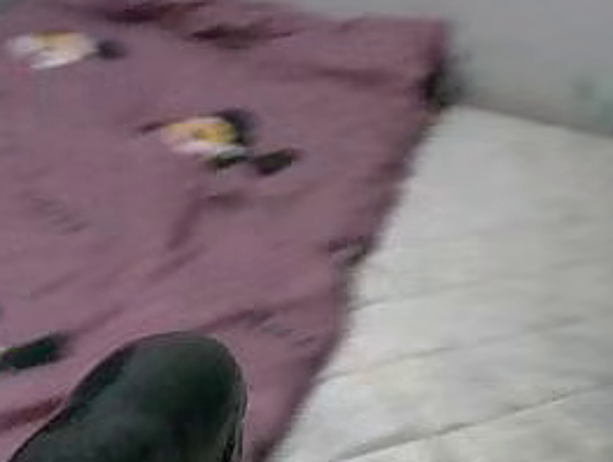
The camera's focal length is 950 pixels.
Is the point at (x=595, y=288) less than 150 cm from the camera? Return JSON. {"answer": true}
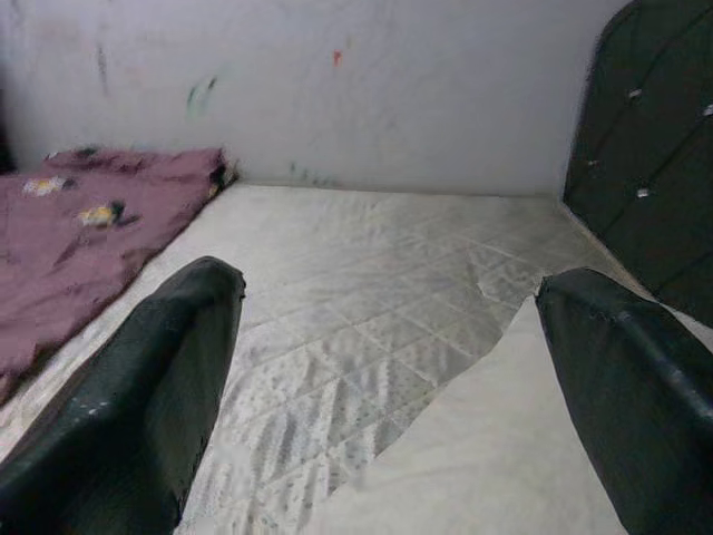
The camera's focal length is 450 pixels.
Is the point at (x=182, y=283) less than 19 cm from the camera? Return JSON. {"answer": true}
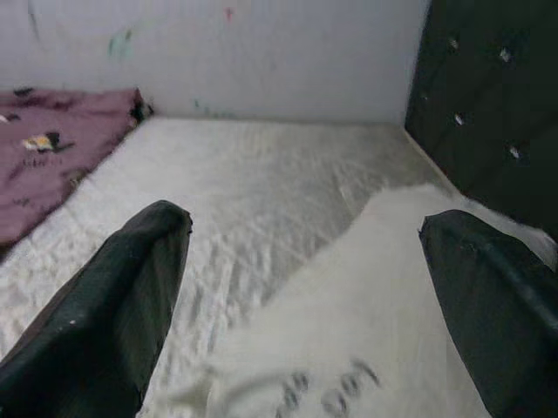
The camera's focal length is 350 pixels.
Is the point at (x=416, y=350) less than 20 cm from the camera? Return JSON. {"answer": false}
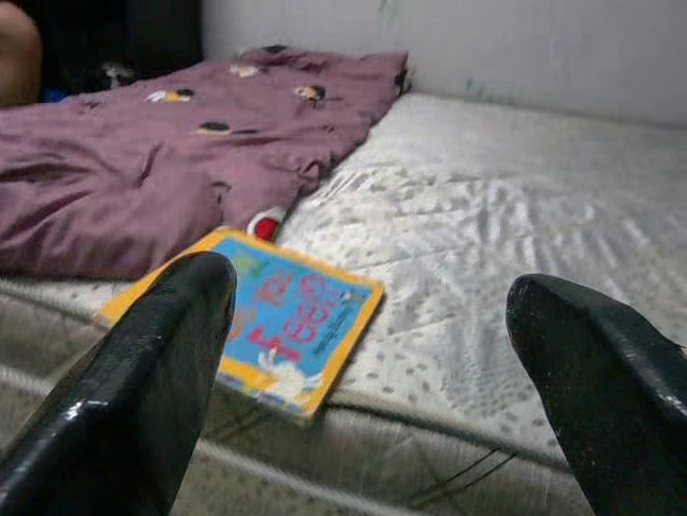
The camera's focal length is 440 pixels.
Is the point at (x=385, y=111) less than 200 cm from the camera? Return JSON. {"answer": true}
